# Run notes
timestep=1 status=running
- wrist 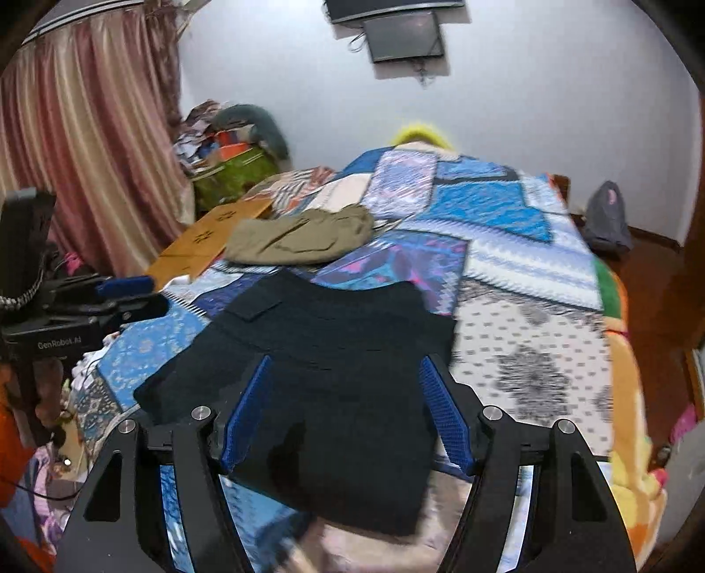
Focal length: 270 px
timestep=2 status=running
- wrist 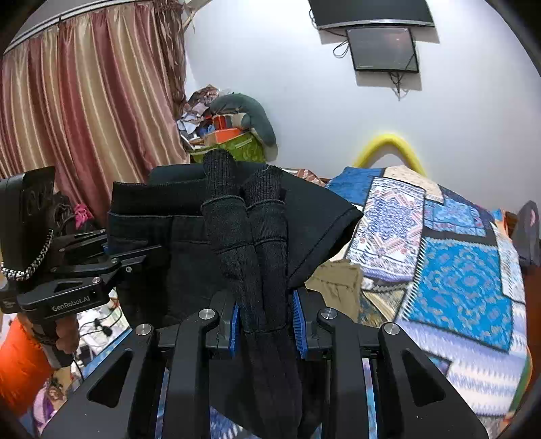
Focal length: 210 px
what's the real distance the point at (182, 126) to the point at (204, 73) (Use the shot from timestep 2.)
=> Approximately 63.3 centimeters
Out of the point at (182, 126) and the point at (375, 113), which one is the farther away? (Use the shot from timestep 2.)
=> The point at (182, 126)
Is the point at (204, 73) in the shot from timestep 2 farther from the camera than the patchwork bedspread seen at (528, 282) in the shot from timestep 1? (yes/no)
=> Yes
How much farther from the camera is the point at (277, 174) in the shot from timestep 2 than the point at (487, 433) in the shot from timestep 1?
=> 4.1 centimeters
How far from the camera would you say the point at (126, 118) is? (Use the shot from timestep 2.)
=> Approximately 120.5 centimeters
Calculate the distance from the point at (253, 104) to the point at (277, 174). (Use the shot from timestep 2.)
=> Approximately 155.8 centimeters
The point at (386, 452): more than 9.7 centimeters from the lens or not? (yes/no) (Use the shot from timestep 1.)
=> Yes
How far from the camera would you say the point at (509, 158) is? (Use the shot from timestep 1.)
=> Approximately 121.1 centimeters
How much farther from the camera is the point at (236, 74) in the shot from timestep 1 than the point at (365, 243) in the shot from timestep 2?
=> 93.0 centimeters
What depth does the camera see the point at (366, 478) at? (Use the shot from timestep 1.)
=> Approximately 12.8 centimeters
